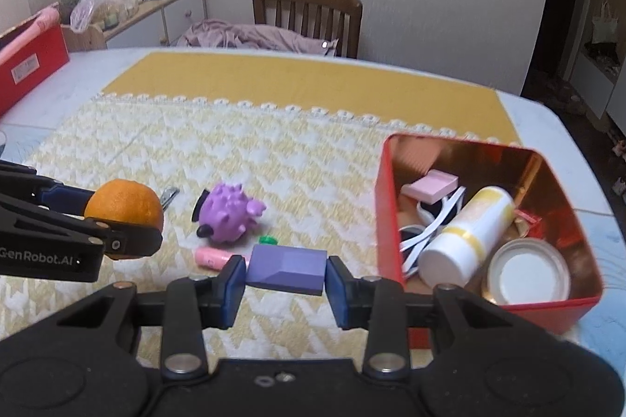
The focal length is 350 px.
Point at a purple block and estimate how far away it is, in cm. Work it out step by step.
Position in the image: (274, 267)
Endpoints: (283, 291), (289, 246)
Apparent size = √((289 − 283)² + (291 − 246)²) = 45 px
Actual size ≈ 1.9 cm
Depth = focal length × actual size ÷ apparent size = 350 × 1.9 ÷ 45 = 14.8 cm
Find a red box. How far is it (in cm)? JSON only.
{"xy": [481, 164], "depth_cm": 32.5}
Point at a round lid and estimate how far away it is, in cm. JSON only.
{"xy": [527, 271], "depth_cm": 22.7}
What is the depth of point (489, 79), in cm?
114.6
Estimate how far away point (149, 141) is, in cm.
42.5
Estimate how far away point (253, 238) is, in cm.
31.1
